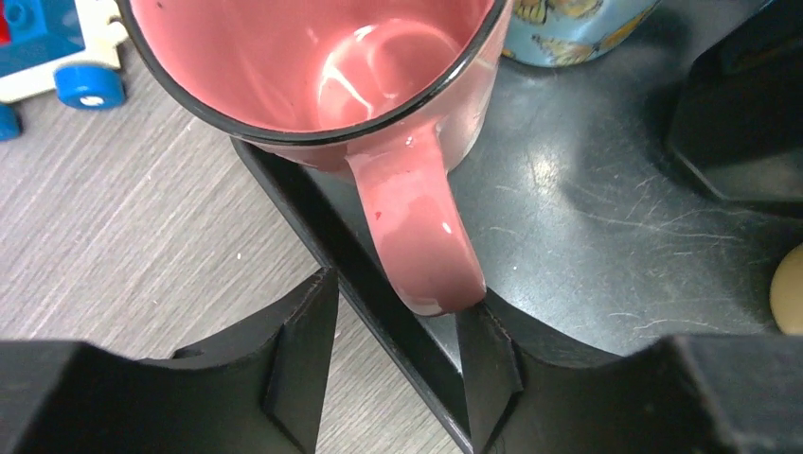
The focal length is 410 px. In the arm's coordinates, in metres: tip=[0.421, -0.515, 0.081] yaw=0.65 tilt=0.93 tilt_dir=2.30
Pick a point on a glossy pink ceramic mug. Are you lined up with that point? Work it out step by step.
Glossy pink ceramic mug: at (347, 82)
Going straight down, the gripper lands at: (407, 272)
Gap right in the image ~ -0.020 m
Gap up in the image ~ 0.077 m
Image right, in the arm's axes = (cos(yaw), sin(yaw)) = (cos(0.65), sin(0.65)) = (0.796, 0.605)
Image up, in the arm's axes = (-sin(yaw), cos(yaw)) = (-0.605, 0.796)
Move = gap right * image right + gap up * image up = -0.020 * (0.796, 0.605) + 0.077 * (-0.605, 0.796) = (-0.063, 0.049) m
Goal = tip + move = (0.421, -0.515) + (-0.063, 0.049) = (0.358, -0.466) m
Distance to move = sqrt((-0.063)**2 + 0.049**2) = 0.080 m
Lined up (within 0.02 m)? 0.080 >= 0.02, so no
